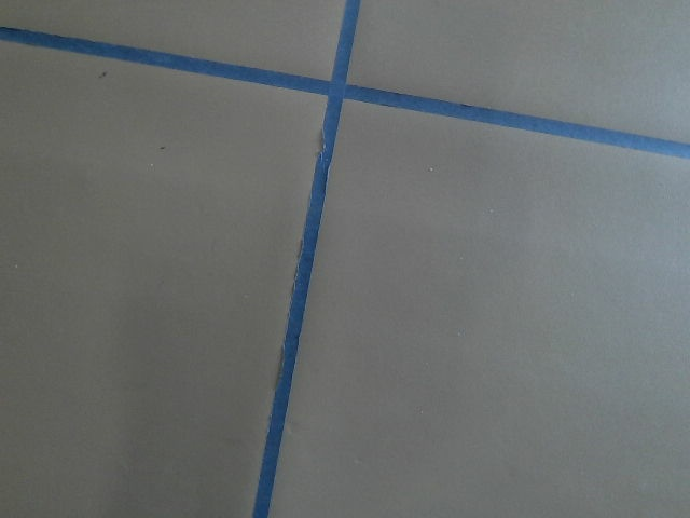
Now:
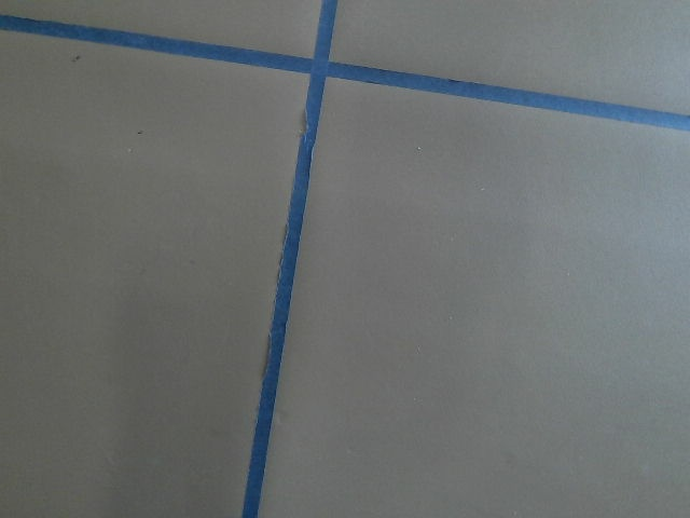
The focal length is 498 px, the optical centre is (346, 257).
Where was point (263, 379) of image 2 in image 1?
[275, 389]
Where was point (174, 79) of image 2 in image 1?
[196, 97]
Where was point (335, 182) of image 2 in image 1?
[350, 200]
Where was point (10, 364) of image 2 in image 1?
[29, 369]
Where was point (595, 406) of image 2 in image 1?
[597, 422]
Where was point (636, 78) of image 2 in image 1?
[641, 107]
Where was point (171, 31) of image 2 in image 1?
[195, 51]
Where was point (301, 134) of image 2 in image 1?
[318, 153]
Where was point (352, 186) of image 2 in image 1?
[365, 204]
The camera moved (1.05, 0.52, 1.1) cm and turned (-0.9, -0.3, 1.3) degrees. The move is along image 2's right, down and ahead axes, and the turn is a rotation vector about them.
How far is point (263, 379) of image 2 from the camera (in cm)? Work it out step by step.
Match in image 1: (275, 389)
Lens distortion: small
Without the rotation = (275, 389) rotated by (0.9, 0.3, -1.3) degrees = (281, 382)
Disparity in x = 281 − 263 = 18 px
Pixels from centre = 281 − 346 = -65 px
Depth = (focal length × move right − pixels from centre × move ahead) / disparity = (498 × 1.05 − (-65) × 1.1) / 18 = (522.9 − (-71.5)) / 18 = 594.4 / 18 = 33.0 cm
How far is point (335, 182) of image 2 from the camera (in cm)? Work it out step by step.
Match in image 1: (350, 200)
Lens distortion: small
Without the rotation = (350, 200) rotated by (0.9, 0.3, -1.3) degrees = (351, 192)
Disparity in x = 351 − 335 = 16 px
Pixels from centre = 351 − 346 = 5 px
Depth = (focal length × move right − pixels from centre × move ahead) / disparity = (498 × 1.05 − 5 × 1.1) / 16 = (522.9 − 5.5) / 16 = 517.4 / 16 = 32.3 cm
